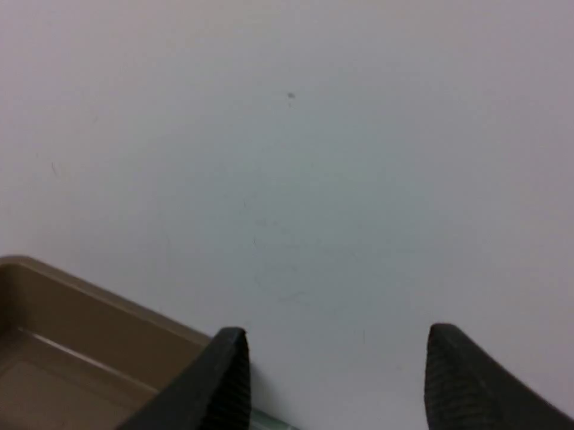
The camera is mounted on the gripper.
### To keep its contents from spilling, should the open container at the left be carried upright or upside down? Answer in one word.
Upright

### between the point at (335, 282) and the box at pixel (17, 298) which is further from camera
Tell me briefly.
The box at pixel (17, 298), by depth.

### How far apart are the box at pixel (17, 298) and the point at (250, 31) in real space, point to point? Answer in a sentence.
They're about 40.6 cm apart.

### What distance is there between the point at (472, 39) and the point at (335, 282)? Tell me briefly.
Around 24.0 cm.

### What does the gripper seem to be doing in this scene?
It seems to be hovering with its jaws open near an open container, perhaps to pick something up or put something down.

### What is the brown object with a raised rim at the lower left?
It appears to be an open box or tray.

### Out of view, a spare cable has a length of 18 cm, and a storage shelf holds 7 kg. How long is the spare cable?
The spare cable is 18 cm long.

